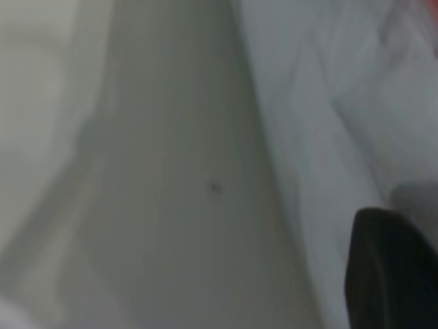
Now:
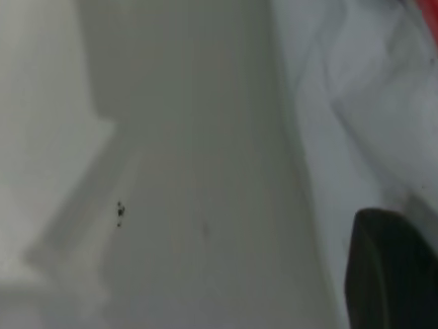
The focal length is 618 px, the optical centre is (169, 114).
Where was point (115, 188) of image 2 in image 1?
[201, 174]
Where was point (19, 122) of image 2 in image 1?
[135, 99]
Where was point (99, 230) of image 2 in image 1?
[182, 205]
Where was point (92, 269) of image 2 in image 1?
[172, 236]
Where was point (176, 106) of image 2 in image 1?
[260, 121]
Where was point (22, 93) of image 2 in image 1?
[141, 76]
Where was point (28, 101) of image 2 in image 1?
[145, 84]
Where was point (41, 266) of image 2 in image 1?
[132, 221]
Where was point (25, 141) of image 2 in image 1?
[137, 115]
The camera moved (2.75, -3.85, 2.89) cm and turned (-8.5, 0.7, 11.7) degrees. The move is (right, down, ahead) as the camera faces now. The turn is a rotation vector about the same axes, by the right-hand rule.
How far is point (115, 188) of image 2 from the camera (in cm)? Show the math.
Same point in image 1: (201, 174)
Lens distortion: small
Without the rotation = (201, 174) rotated by (8.5, -0.7, -11.7) degrees = (196, 76)
Shift in y = 76 - 188 = -112 px
Pixels from centre = 76 - 114 = -38 px
Depth = (focal length * move down - pixels from centre * move ahead) / shift = (618 * (-3.85) - (-38) * 2.89) / (-112) = (-2379.3 - (-109.82)) / (-112) = -2269.48 / (-112) = 20.3 cm
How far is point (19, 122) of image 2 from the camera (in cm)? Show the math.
Same point in image 1: (135, 99)
Lens distortion: small
Without the rotation = (135, 99) rotated by (8.5, -0.7, -11.7) degrees = (115, 15)
Shift in y = 15 - 122 = -107 px
Pixels from centre = 15 - 114 = -99 px
Depth = (focal length * move down - pixels from centre * move ahead) / shift = (618 * (-3.85) - (-99) * 2.89) / (-107) = (-2379.3 - (-286.11)) / (-107) = -2093.19 / (-107) = 19.6 cm
